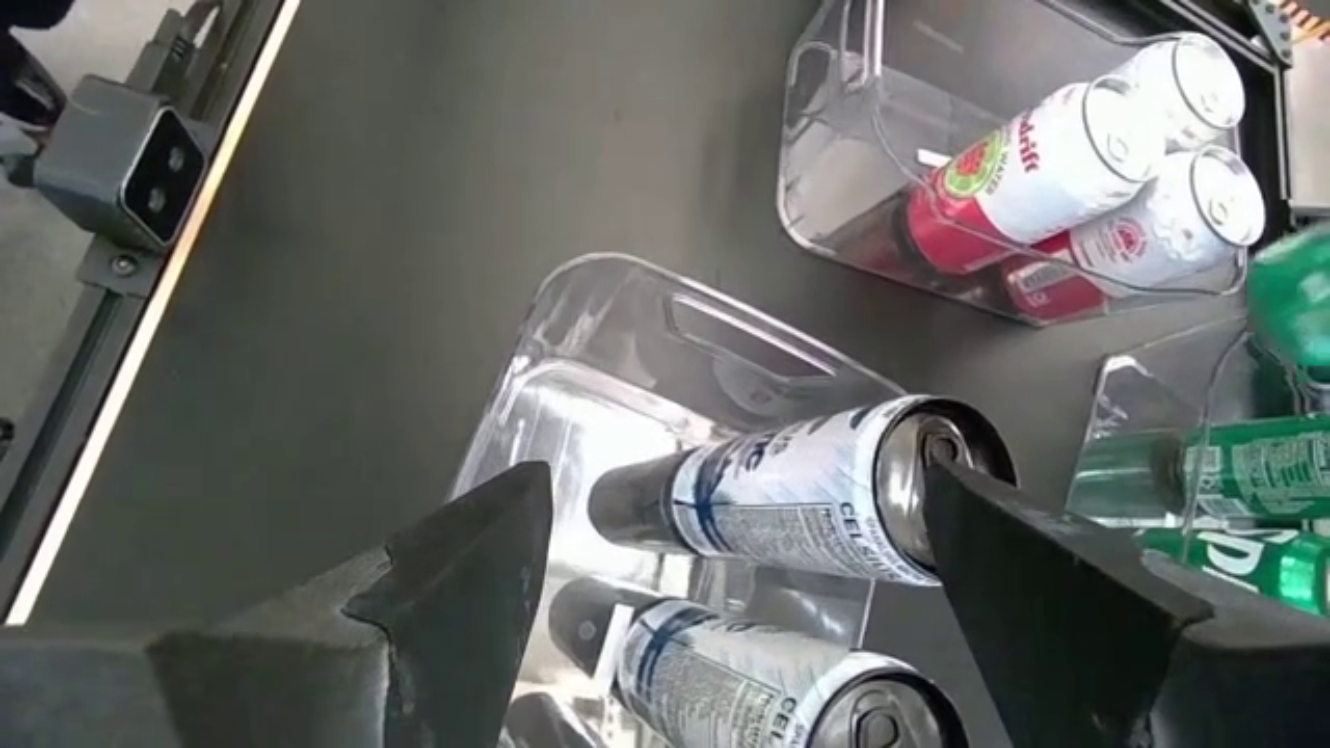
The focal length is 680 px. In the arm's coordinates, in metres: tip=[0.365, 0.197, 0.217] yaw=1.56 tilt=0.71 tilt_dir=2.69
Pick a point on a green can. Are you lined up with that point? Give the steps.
Green can: at (1268, 559)
Going straight down, the gripper lands at: (528, 535)
Error right in the image ≈ 0.344 m
Error up in the image ≈ -0.011 m
Image right, in the arm's axes = (cos(yaw), sin(yaw)) = (cos(1.56), sin(1.56)) = (0.011, 1.000)
Image up, in the arm's axes = (-sin(yaw), cos(yaw)) = (-1.000, 0.011)
Move = error right × image right + error up × image up = 0.344 × (0.011, 1.000) + (-0.011) × (-1.000, 0.011) = (0.015, 0.344) m
New position = tip + move = (0.365, 0.197) + (0.015, 0.344) = (0.380, 0.541) m
Distance to move = √(0.015² + 0.344²) = 0.344 m
Lined up (within 0.02 m)? 0.344 ≥ 0.02, so no
